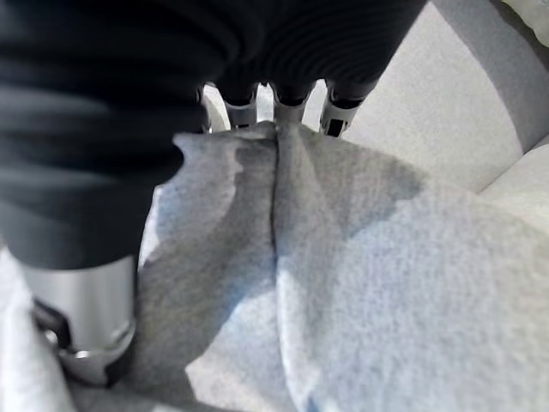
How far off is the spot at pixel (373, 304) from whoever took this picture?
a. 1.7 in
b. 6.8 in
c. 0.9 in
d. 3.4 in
d. 3.4 in
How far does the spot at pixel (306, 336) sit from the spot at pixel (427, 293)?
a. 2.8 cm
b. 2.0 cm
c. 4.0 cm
c. 4.0 cm
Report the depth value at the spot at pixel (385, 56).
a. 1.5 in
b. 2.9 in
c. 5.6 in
b. 2.9 in
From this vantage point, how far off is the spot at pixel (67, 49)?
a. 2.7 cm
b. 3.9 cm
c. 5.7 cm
b. 3.9 cm
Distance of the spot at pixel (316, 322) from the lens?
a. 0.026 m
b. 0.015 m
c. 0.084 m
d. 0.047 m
c. 0.084 m
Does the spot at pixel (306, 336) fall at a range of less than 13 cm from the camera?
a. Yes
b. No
a. Yes
